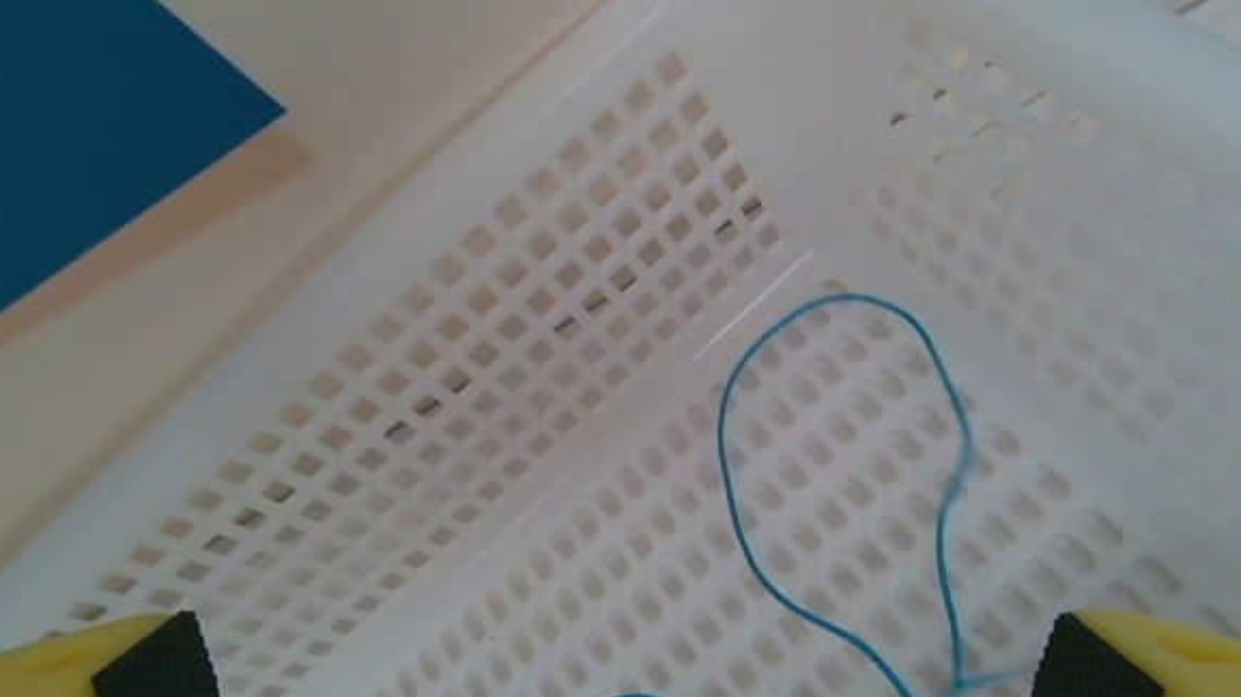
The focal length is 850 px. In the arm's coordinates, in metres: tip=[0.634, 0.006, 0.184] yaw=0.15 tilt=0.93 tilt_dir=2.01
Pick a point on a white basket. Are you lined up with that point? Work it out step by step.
White basket: pixel (431, 510)
Where the gripper would land if lowered straight down: (825, 695)
Gap right in the picture ≈ -0.105 m
Gap up in the picture ≈ 0.052 m
Picture right, in the arm's axes = (cos(yaw), sin(yaw)) = (cos(0.15), sin(0.15)) = (0.989, 0.149)
Picture up, in the arm's axes = (-sin(yaw), cos(yaw)) = (-0.149, 0.989)
Move = gap right * picture right + gap up * picture up = -0.105 * (0.989, 0.149) + 0.052 * (-0.149, 0.989) = (-0.112, 0.036) m
New position = tip + move = (0.634, 0.006) + (-0.112, 0.036) = (0.522, 0.042) m
Length of the move = sqrt((-0.112)^2 + 0.036^2) = 0.118 m
Lined up (within 0.02 m)? 0.118 >= 0.02, so no
